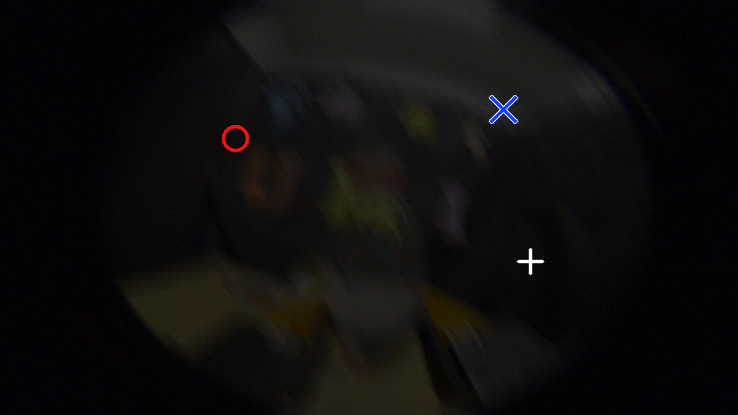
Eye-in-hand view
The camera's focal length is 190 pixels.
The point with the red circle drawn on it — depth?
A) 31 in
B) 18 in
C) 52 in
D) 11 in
A
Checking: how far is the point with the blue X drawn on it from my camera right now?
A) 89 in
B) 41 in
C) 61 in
B
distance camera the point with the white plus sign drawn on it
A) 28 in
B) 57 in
A
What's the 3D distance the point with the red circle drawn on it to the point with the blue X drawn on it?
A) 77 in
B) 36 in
A
